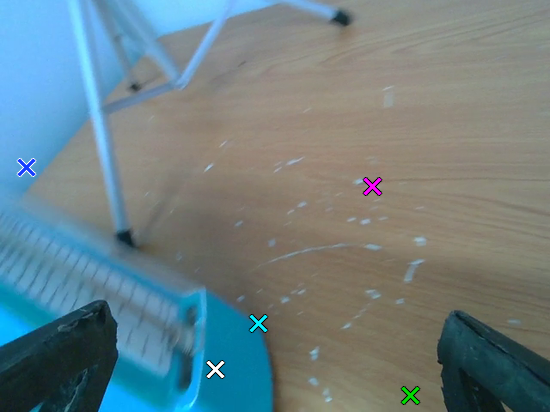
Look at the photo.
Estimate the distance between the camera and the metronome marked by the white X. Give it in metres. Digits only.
0.190
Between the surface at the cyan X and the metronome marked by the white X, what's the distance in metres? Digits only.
0.079
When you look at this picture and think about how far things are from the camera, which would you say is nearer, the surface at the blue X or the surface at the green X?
surface at the green X
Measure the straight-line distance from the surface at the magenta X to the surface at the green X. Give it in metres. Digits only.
0.161
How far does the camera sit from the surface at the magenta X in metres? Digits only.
0.294
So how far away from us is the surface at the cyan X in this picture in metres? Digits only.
0.267
